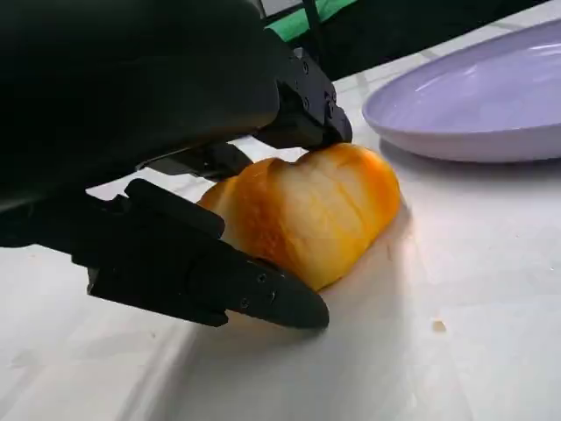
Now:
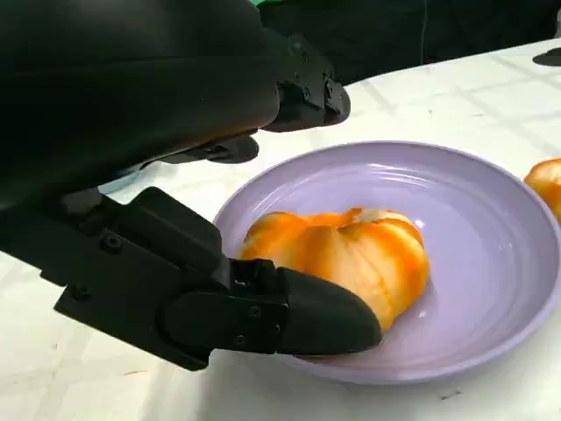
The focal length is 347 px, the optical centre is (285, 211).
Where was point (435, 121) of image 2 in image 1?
out of view
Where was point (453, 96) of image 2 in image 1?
out of view
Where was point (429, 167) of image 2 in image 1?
out of view
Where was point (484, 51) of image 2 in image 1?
out of view
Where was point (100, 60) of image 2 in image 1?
on the gripper
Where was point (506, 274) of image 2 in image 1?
out of view
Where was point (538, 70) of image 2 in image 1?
out of view
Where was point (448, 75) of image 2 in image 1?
out of view
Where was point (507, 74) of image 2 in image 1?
out of view
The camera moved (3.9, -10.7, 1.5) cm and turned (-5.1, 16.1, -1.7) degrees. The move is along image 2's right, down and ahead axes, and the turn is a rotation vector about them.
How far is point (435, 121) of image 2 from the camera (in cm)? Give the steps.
Same point in image 1: out of view, so can't triangulate
Estimated depth ≈ 34.2 cm
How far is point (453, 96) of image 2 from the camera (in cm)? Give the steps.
Same point in image 1: out of view, so can't triangulate
Estimated depth ≈ 38.0 cm
